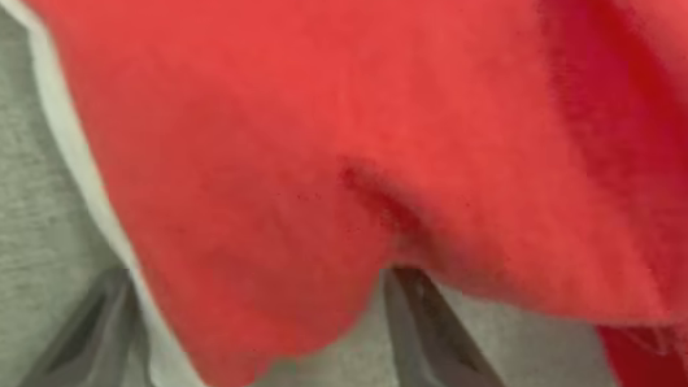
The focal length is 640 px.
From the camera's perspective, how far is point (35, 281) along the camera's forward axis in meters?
0.084

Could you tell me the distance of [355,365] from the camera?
11.5cm

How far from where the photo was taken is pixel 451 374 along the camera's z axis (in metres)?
0.079

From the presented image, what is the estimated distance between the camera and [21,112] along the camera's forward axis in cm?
8.7

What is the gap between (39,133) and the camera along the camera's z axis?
8.8cm

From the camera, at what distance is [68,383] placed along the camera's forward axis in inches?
2.80
